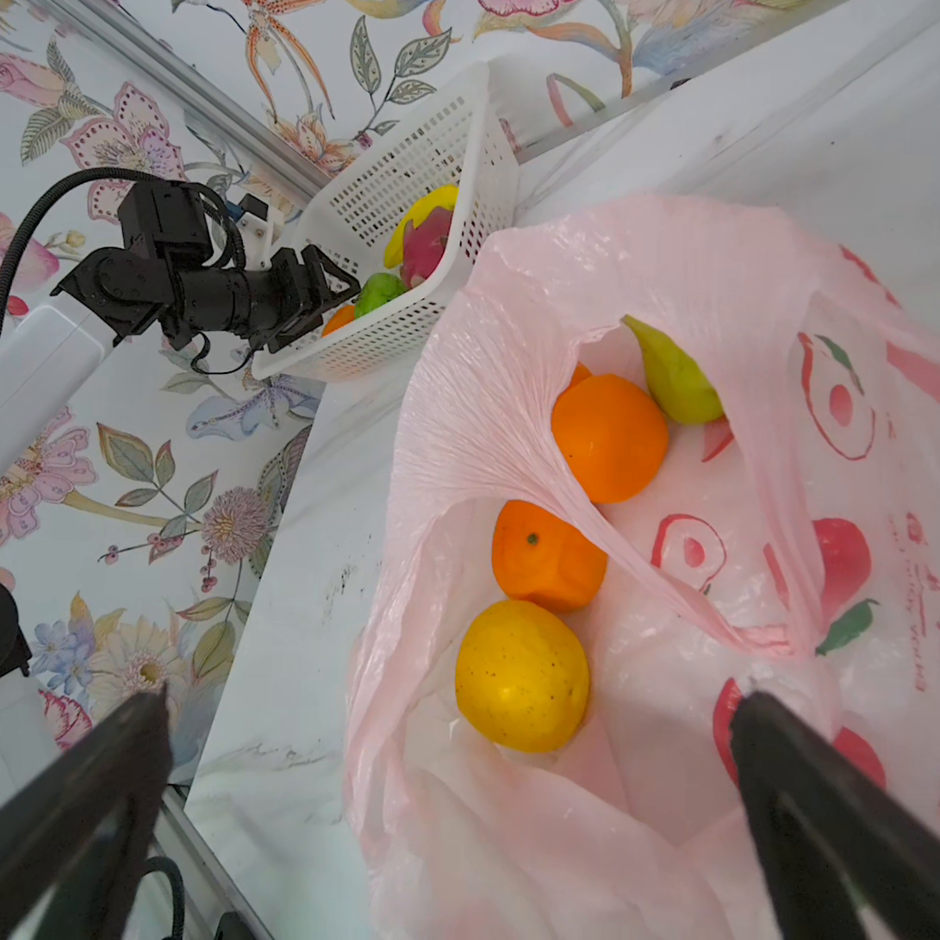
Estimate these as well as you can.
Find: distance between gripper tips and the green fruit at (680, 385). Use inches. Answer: The green fruit at (680, 385) sits 11.2 inches from the gripper's fingertips.
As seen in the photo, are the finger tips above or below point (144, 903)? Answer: The finger tips appear above point (144, 903) in the photo.
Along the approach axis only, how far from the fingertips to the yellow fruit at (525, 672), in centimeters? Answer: The approach depth from the fingertips to the yellow fruit at (525, 672) is about 16.8 centimeters.
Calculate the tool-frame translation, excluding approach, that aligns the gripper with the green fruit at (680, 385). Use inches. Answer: In the gripper's own frame, pointing the fingers straight at the green fruit at (680, 385) calls for a shift of 5.3 inches to the right and 2.1 inches down.
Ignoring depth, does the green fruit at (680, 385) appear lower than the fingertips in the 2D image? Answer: No.
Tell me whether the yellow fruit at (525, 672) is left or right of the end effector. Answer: To bring the tool in line with the yellow fruit at (525, 672), nudge it right.
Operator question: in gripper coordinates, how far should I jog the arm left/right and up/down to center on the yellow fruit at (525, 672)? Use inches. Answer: To line the gripper up with the yellow fruit at (525, 672) in its own frame, it should move 1.7 inches to the right and 7.4 inches down.
